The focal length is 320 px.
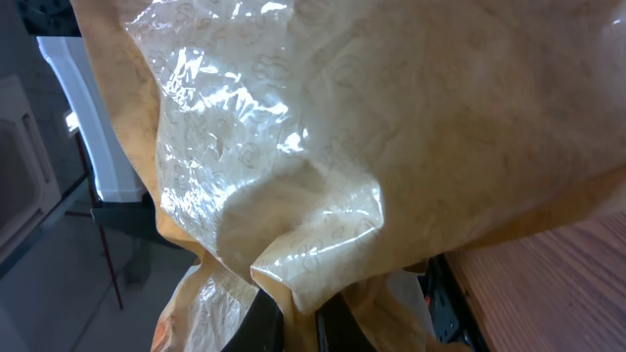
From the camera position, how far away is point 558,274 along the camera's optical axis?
30.1 centimetres

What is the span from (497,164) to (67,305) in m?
3.807

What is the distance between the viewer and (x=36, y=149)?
253.8 cm

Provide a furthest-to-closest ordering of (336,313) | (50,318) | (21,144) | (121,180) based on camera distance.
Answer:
(50,318) > (21,144) > (121,180) > (336,313)

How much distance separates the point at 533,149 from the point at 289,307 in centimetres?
7.3

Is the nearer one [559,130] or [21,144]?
[559,130]

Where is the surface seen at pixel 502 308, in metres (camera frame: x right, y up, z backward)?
(0.220, -0.154, -0.361)

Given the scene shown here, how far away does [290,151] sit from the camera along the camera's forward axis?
79mm

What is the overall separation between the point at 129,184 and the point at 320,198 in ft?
1.112

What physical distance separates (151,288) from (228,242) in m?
3.839

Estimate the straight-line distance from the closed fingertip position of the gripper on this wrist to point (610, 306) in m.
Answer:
0.298

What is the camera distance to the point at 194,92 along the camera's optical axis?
0.090 meters

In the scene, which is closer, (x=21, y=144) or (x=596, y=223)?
(x=596, y=223)

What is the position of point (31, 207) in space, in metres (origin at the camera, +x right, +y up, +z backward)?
(-2.233, -0.266, -2.520)

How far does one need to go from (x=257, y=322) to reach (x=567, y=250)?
0.344 meters

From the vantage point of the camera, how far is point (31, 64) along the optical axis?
8.153 ft

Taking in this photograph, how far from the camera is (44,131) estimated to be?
259.8 centimetres

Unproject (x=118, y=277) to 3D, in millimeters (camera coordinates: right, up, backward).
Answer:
(-1998, -1072, -3286)

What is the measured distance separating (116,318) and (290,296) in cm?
396.0

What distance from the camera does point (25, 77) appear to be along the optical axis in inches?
96.26

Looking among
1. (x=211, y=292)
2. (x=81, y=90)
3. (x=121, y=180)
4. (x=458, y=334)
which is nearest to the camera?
(x=211, y=292)

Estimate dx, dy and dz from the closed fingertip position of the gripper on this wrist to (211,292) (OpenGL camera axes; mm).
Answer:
(-35, -7, -18)

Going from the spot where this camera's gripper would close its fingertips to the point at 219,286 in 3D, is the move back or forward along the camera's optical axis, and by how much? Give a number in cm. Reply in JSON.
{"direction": "forward", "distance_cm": 1.7}

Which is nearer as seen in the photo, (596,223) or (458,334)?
(596,223)

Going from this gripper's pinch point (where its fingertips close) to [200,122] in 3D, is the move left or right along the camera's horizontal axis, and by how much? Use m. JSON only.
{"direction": "left", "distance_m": 0.031}

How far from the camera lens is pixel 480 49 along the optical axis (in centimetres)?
7.7

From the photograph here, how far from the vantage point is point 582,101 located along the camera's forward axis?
0.270 ft
